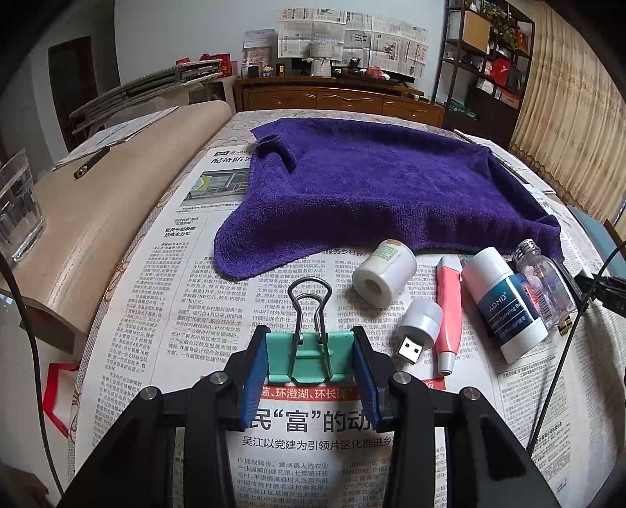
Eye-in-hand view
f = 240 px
- Along the camera's depth axis, how much farther is the pink pen near (446, 313) than the spot at pixel (406, 380)?
- It's 0.055 m deeper.
- What's the depth of the white roll near (384, 272) in this frame?
- I'd estimate 0.125 m.
- Please give distance of the white USB stick near (419, 328) from the teal binder clip near (307, 358).
- About 0.058 m apart.
- How much farther away does the spot at pixel (424, 273) sit than the white USB stick near (419, 328)?
- That's about 0.049 m.
- The teal binder clip near (307, 358) is how far from the camera?
- The camera is 0.107 m from the teal binder clip near (307, 358).
- Which is the more distant of the spot at pixel (268, 121) and the spot at pixel (102, 287)?
- Looks like the spot at pixel (268, 121).
